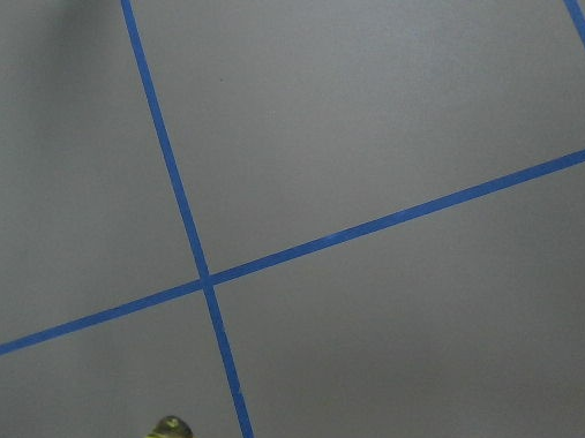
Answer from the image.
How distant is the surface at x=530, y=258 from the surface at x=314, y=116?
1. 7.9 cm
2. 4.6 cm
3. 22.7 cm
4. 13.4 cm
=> 3
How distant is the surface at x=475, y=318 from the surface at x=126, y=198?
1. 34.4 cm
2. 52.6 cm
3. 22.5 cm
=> 1
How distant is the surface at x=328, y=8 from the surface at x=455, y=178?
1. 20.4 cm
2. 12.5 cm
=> 1
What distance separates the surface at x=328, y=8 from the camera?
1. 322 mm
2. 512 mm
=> 2
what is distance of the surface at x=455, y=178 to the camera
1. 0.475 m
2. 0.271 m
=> 1
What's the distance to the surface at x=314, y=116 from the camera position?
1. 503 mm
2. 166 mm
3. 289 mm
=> 1
